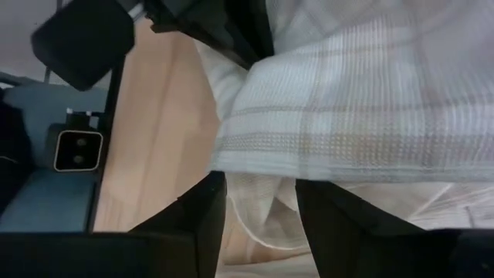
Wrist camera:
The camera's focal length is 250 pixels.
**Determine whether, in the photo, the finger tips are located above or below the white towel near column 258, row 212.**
above

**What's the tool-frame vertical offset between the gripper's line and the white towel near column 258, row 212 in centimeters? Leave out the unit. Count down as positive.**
3.6

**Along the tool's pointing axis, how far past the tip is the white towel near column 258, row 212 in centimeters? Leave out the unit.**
2.6

